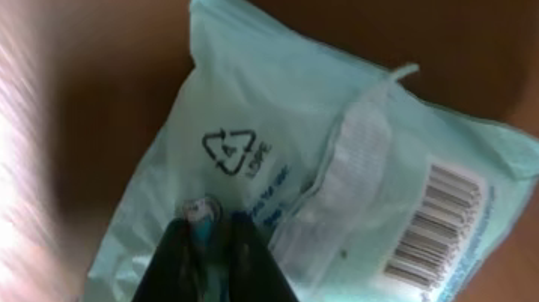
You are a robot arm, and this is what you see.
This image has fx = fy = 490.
Query: Suppose the photo is turned upside down. Does the pale teal plastic packet seen at (x=325, y=175) end up nearer the bottom than the barcode seen at (x=438, y=227)? Return JSON.
Result: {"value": "yes"}
Query: If the pale teal plastic packet seen at (x=325, y=175) were packed so it is in the same image column as the barcode seen at (x=438, y=227), would that mean pushing it left? Return JSON.
Result: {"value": "no"}
Query: Turn the image upside down: which of the pale teal plastic packet seen at (x=325, y=175) or the barcode seen at (x=438, y=227) would now appear lower? Return JSON.
Result: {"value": "the pale teal plastic packet"}
Query: Suppose a robot must pull the barcode seen at (x=438, y=227), not push it, so it ends up further off-centre in the image. Which side of the barcode seen at (x=438, y=227) should the gripper hold, left or right? Return JSON.
Result: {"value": "right"}
